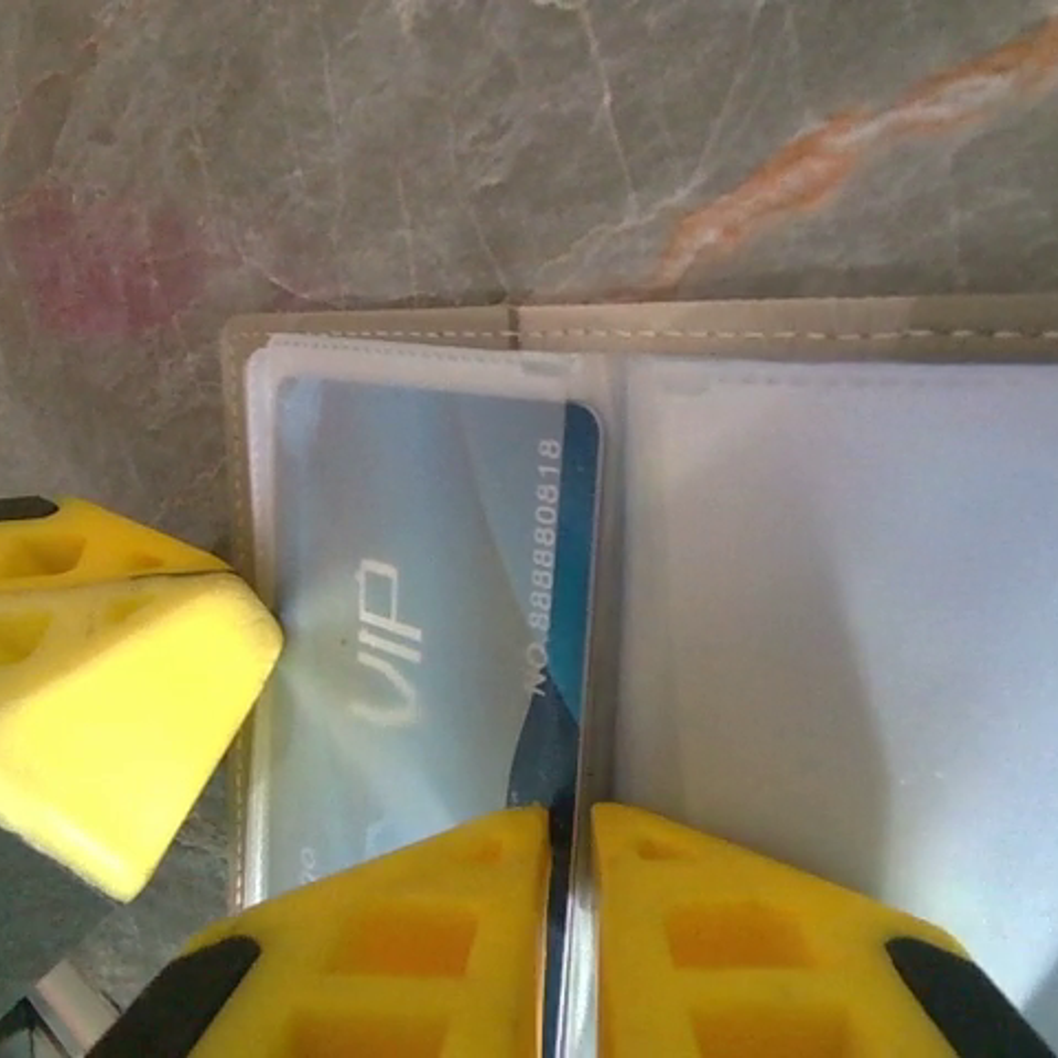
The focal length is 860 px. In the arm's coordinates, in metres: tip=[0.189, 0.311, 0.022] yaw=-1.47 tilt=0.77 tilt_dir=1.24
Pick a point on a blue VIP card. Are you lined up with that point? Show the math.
Blue VIP card: at (435, 508)
Spot straight below the gripper: (599, 829)
Offset right in the image ≈ -0.025 m
Offset up in the image ≈ 0.035 m
Image right, in the arm's axes = (cos(yaw), sin(yaw)) = (cos(-1.47), sin(-1.47)) = (0.101, -0.995)
Image up, in the arm's axes = (-sin(yaw), cos(yaw)) = (0.995, 0.101)
Move = offset right × image right + offset up × image up = -0.025 × (0.101, -0.995) + 0.035 × (0.995, 0.101) = (0.032, 0.028) m
Target = tip + move = (0.189, 0.311) + (0.032, 0.028) = (0.221, 0.339) m
Length of the move = √(0.032² + 0.028²) = 0.043 m
Lined up (within 0.02 m)? 0.043 ≥ 0.02, so no
